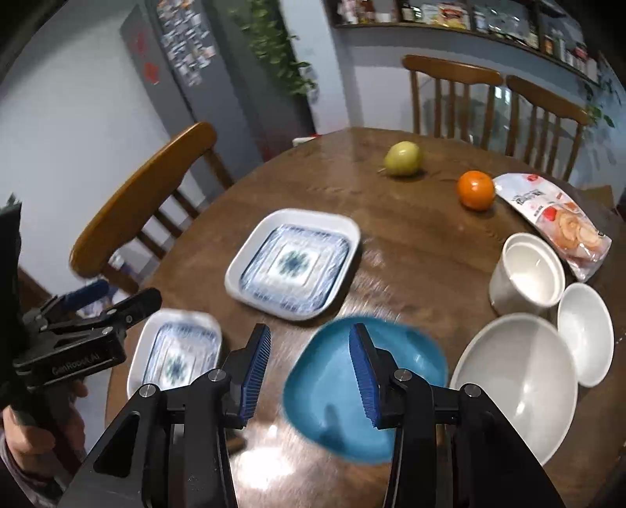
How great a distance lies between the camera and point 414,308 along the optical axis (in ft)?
0.780

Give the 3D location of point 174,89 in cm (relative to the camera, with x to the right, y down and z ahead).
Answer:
(-75.6, -99.0, 90.8)

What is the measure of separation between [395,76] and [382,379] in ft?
4.585

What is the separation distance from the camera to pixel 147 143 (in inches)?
48.67

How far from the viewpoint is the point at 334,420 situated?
0.188 meters

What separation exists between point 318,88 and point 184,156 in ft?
3.233

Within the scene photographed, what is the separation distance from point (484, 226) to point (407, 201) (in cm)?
12.3

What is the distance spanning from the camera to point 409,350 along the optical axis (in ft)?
0.664

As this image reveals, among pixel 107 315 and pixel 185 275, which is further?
pixel 185 275

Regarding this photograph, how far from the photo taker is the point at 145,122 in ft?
3.742

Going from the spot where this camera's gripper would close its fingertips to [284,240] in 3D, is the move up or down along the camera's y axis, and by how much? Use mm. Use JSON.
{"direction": "up", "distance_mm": 75}

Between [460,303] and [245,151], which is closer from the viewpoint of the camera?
[460,303]

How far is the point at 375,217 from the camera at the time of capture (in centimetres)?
32.5

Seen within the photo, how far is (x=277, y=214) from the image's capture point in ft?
1.130

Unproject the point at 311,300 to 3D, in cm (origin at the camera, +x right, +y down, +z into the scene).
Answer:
(0.1, 3.7, 27.0)

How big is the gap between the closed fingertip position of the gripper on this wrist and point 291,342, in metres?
0.128

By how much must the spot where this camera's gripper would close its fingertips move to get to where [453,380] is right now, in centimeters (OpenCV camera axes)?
(10.2, 4.5, 0.9)

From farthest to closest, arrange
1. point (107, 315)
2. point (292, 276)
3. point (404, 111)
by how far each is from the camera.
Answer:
point (404, 111) > point (292, 276) > point (107, 315)

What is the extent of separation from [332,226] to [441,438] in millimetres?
282

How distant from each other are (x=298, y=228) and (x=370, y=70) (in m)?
1.230

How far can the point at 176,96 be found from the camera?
37.53 inches

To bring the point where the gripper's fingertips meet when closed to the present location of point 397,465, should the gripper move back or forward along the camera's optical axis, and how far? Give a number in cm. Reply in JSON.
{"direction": "back", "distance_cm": 8.5}

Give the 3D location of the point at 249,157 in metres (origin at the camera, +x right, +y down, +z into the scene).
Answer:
(-0.319, -0.579, 1.145)

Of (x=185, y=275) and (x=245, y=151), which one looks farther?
(x=245, y=151)

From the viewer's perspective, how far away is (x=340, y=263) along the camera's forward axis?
288mm

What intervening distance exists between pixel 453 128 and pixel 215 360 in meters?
1.191

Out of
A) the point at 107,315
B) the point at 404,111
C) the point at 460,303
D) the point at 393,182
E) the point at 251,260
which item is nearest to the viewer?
the point at 107,315
